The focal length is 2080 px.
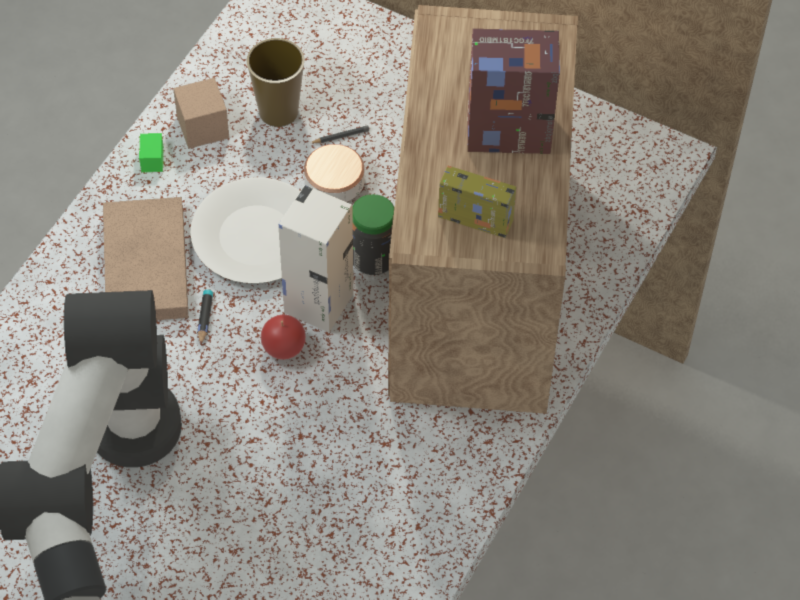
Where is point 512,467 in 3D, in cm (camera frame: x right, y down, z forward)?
(14.5, 21.6, 269.2)

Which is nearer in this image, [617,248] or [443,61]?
[443,61]

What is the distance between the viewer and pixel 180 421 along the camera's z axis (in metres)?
2.700

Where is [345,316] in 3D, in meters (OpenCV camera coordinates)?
(-0.074, 0.022, 2.818)

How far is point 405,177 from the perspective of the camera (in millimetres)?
2546

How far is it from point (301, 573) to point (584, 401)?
103.5 cm

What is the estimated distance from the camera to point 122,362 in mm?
2426

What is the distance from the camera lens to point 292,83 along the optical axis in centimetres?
290.9

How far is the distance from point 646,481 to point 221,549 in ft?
3.406

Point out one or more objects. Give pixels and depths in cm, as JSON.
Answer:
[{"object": "cup", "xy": [276, 79], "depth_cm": 299.5}, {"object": "plate", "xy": [243, 228], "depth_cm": 289.1}]

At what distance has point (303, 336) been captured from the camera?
2754 mm

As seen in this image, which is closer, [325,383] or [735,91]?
[325,383]

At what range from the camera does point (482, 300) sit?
8.287 feet

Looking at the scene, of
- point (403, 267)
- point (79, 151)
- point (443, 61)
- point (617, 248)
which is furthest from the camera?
point (79, 151)

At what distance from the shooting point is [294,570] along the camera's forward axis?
8.557ft

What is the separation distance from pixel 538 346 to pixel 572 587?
84.6cm

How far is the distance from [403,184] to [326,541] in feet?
1.525

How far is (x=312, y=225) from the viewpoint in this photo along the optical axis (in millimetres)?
2646
